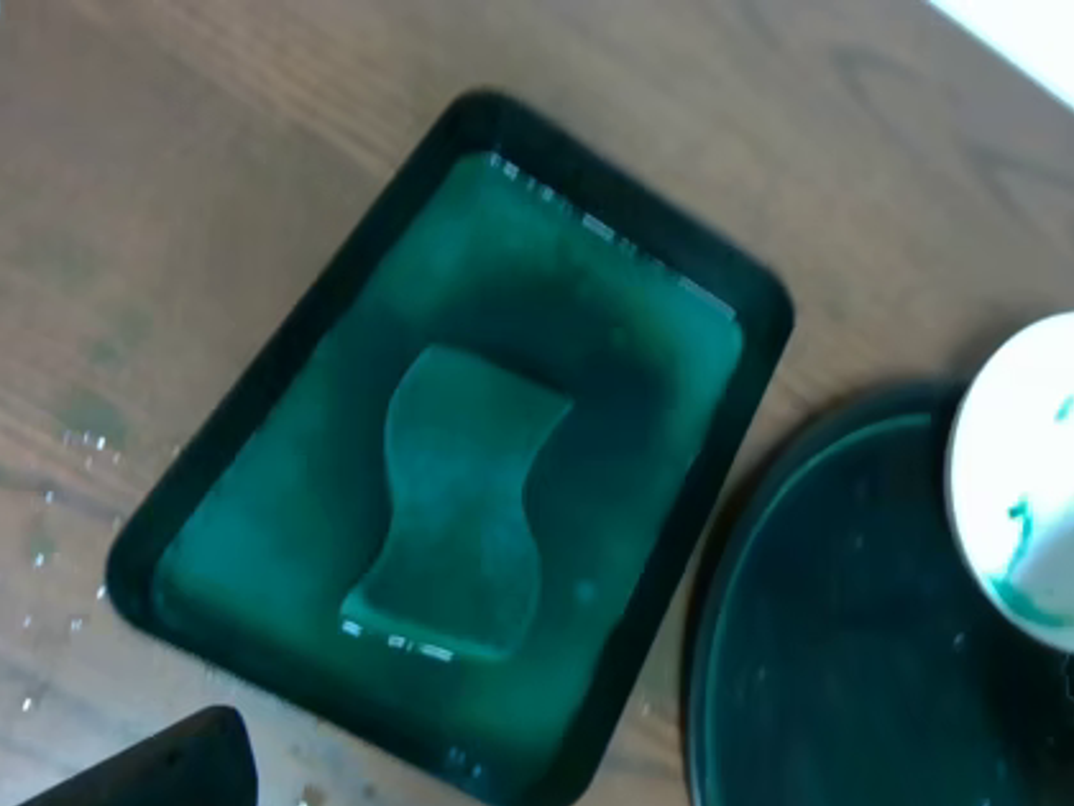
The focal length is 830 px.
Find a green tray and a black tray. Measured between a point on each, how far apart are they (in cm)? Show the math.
Green tray: pixel (415, 528), depth: about 34.4 cm
Black tray: pixel (487, 129), depth: about 38.6 cm
Difference across the image: about 18.4 cm
Depth difference = 38.6 - 34.4 = 4.2 cm
Straight-line distance = sqrt(difference across the image^2 + depth difference^2) = sqrt(18.4^2 + 4.2^2) = 18.9 cm
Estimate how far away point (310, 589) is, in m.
0.326
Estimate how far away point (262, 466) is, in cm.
33.1
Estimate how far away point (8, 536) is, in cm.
29.5
